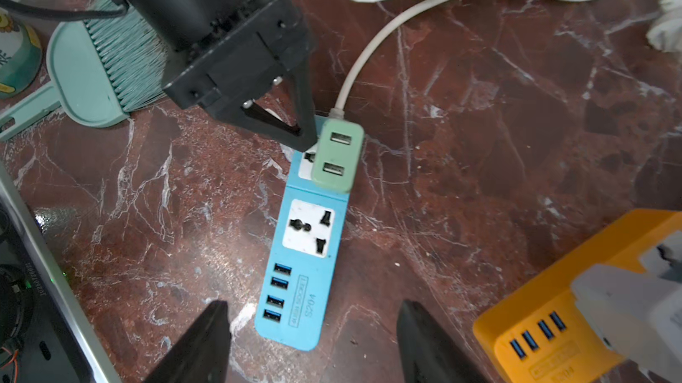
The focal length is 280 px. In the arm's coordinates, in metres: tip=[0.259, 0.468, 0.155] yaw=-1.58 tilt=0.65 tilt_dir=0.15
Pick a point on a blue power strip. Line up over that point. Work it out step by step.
Blue power strip: at (307, 247)
Where the gripper would land: (332, 255)
Error right in the image ≈ -0.019 m
Error up in the image ≈ 0.005 m
Image right, in the arm's axes = (cos(yaw), sin(yaw)) = (cos(-1.58), sin(-1.58)) = (-0.009, -1.000)
Image up, in the arm's axes = (-sin(yaw), cos(yaw)) = (1.000, -0.009)
Move = error right · image right + error up · image up = -0.019 · (-0.009, -1.000) + 0.005 · (1.000, -0.009) = (0.005, 0.019) m
Goal = tip + move = (0.259, 0.468) + (0.005, 0.019) = (0.264, 0.487) m
Length of the move = √(0.005² + 0.019²) = 0.01965 m
Already lined up (within 0.02 m)? 0.01965 < 0.02, so yes
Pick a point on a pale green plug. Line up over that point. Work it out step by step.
Pale green plug: at (336, 155)
Where the gripper would land: (332, 255)
Error right in the image ≈ 0.004 m
Error up in the image ≈ 0.061 m
Image right, in the arm's axes = (cos(yaw), sin(yaw)) = (cos(-1.58), sin(-1.58)) = (-0.009, -1.000)
Image up, in the arm's axes = (-sin(yaw), cos(yaw)) = (1.000, -0.009)
Move = error right · image right + error up · image up = 0.004 · (-0.009, -1.000) + 0.061 · (1.000, -0.009) = (0.061, -0.005) m
Goal = tip + move = (0.259, 0.468) + (0.061, -0.005) = (0.320, 0.463) m
Length of the move = √(0.061² + (-0.005)²) = 0.061 m
Already lined up (within 0.02 m)? 0.061 ≥ 0.02, so no
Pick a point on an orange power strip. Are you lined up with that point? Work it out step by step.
Orange power strip: at (551, 312)
Where the gripper would land: (332, 255)
Error right in the image ≈ 0.145 m
Error up in the image ≈ -0.031 m
Image right, in the arm's axes = (cos(yaw), sin(yaw)) = (cos(-1.58), sin(-1.58)) = (-0.009, -1.000)
Image up, in the arm's axes = (-sin(yaw), cos(yaw)) = (1.000, -0.009)
Move = error right · image right + error up · image up = 0.145 · (-0.009, -1.000) + (-0.031) · (1.000, -0.009) = (-0.032, -0.145) m
Goal = tip + move = (0.259, 0.468) + (-0.032, -0.145) = (0.227, 0.323) m
Length of the move = √((-0.032)² + (-0.145)²) = 0.148 m
Lined up (within 0.02 m)? 0.148 ≥ 0.02, so no
